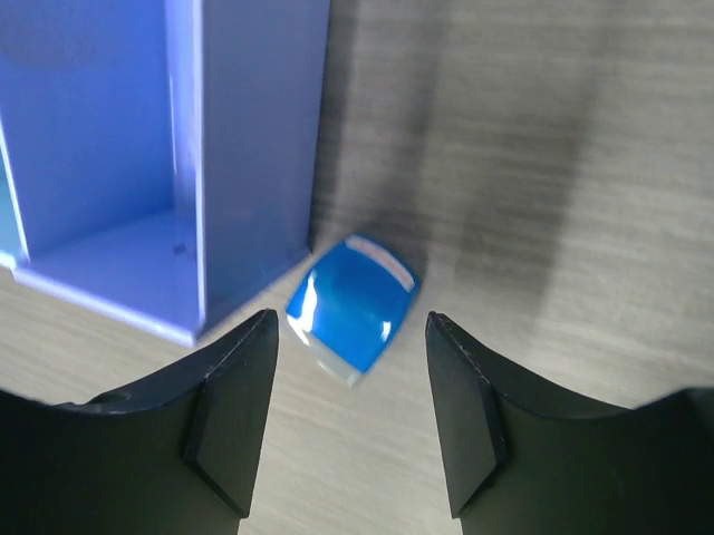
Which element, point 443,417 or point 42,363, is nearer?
point 443,417

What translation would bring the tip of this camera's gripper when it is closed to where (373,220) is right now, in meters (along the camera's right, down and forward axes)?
(0.009, -0.037, 0.024)

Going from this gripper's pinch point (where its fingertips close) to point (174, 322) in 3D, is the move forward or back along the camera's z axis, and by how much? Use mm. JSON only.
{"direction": "back", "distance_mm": 20}

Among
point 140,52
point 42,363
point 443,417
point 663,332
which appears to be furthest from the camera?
point 42,363

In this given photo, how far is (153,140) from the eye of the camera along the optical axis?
7.28 inches

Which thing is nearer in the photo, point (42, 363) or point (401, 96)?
point (401, 96)

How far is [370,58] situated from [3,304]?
0.323 meters

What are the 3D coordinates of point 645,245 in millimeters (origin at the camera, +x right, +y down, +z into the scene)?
(92, -7, 139)

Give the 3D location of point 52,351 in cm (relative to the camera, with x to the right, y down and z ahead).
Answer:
(-21.8, 6.0, 30.8)

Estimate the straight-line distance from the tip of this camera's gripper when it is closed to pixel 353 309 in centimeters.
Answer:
1.5

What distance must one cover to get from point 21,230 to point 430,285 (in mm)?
147

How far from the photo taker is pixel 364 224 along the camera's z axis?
0.176 m

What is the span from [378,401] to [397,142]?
0.118 meters

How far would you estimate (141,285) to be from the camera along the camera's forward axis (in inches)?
5.70

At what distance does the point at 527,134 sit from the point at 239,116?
0.090 metres

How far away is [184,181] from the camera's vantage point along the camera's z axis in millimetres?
200

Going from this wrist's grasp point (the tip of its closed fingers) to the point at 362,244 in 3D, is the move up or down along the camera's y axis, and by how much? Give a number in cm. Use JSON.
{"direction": "up", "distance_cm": 2.7}

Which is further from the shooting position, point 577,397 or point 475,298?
point 475,298

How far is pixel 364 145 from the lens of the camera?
16.4cm

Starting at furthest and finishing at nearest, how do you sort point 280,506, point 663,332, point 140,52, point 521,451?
point 280,506 → point 140,52 → point 663,332 → point 521,451

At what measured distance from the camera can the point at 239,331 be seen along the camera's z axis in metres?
0.119

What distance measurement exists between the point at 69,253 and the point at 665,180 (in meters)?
0.201

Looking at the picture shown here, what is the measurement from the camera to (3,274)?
29.9 cm

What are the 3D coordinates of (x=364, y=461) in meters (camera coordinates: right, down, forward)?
(0.003, 0.099, 0.222)

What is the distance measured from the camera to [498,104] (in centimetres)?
14.2

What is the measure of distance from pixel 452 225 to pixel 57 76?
14.3 centimetres

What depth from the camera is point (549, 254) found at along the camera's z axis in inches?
5.96
